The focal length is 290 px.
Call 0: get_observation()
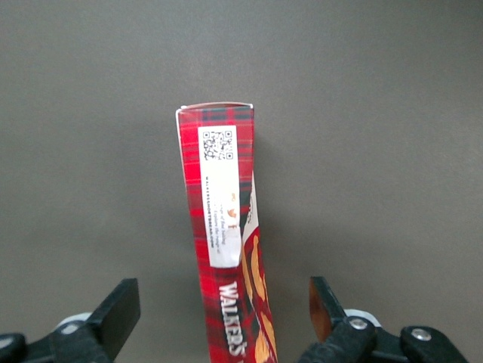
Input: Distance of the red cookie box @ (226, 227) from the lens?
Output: ~15.1 cm
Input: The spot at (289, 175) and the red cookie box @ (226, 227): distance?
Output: ~11.9 cm
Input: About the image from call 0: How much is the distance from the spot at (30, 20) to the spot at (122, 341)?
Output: ~26.2 cm
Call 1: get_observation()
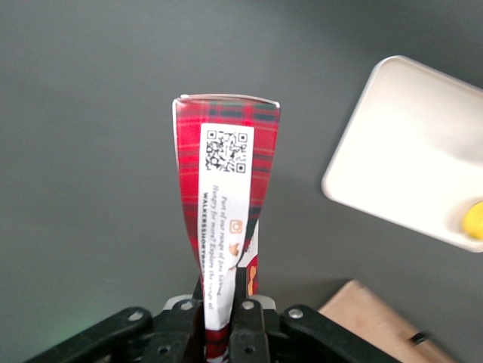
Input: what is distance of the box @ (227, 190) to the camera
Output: ~10.6 cm
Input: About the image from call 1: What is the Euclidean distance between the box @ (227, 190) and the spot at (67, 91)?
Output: ~52.2 cm
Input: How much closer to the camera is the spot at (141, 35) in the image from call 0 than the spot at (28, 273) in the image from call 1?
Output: 35.5 cm
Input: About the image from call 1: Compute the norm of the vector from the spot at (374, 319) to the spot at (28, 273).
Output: ~70.2 cm
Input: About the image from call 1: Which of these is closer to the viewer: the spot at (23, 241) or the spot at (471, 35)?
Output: The spot at (471, 35)
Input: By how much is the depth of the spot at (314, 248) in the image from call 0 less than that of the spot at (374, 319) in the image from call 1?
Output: 30.5 cm
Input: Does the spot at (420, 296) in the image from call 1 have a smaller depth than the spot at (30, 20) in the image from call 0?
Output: No
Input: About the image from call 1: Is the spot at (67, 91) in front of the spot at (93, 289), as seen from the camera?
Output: Yes
